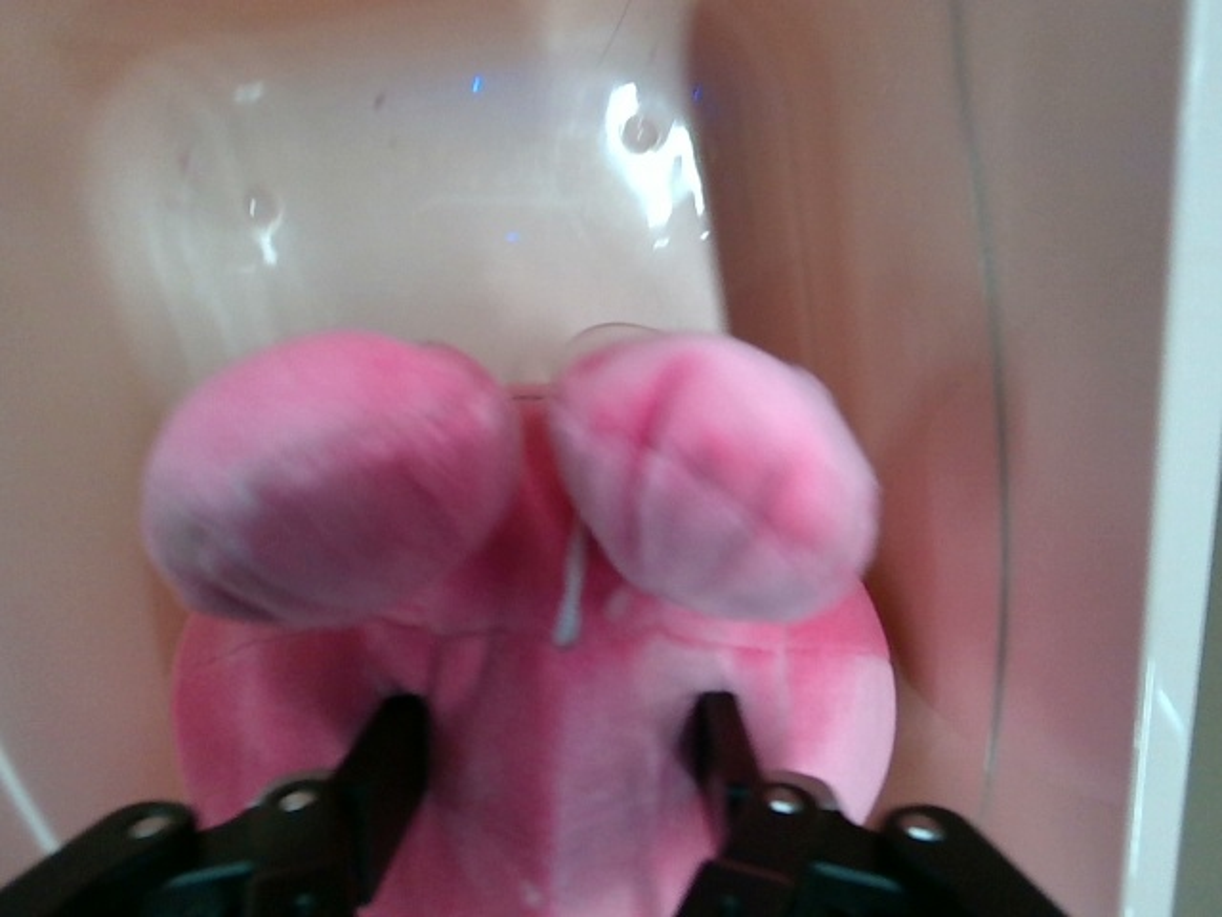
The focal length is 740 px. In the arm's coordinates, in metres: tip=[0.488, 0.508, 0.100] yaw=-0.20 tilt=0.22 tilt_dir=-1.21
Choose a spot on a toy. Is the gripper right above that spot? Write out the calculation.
Toy: pixel (573, 652)
Where the gripper would land: (567, 730)
Gap right in the picture ≈ 0.002 m
Gap up in the picture ≈ 0.023 m
Picture right, in the arm's axes = (cos(yaw), sin(yaw)) = (cos(-0.20), sin(-0.20)) = (0.980, -0.199)
Picture up, in the arm's axes = (-sin(yaw), cos(yaw)) = (0.199, 0.980)
Move = gap right × picture right + gap up × picture up = 0.002 × (0.980, -0.199) + 0.023 × (0.199, 0.980) = (0.007, 0.022) m
Goal = tip + move = (0.488, 0.508) + (0.007, 0.022) = (0.495, 0.530) m
Distance to move = √(0.007² + 0.022²) = 0.023 m
Lined up (within 0.02 m)? 0.023 ≥ 0.02, so no
